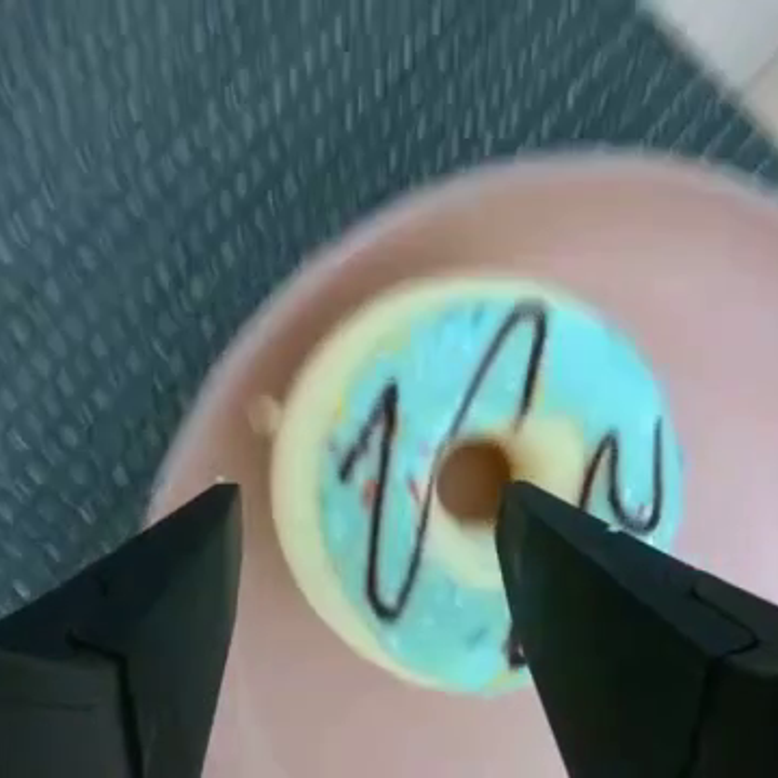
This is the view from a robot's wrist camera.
The lateral correction needed for the chocolate drizzle located at (530, 312) is to the right.
To be level with the mint-iced donut located at (472, 387), the gripper must still advance 0.023 m.
Lining my fingers up with the mint-iced donut located at (472, 387) takes a sideways move of 0.019 m to the right.
The picture puts the chocolate drizzle located at (530, 312) at a depth of 0.129 m.
The gripper's vertical error to the chocolate drizzle located at (530, 312), expressed in its own frame, is 0.026 m up.
In the gripper frame, the mint-iced donut located at (472, 387)'s up/down displacement from the approach line is 0.013 m up.
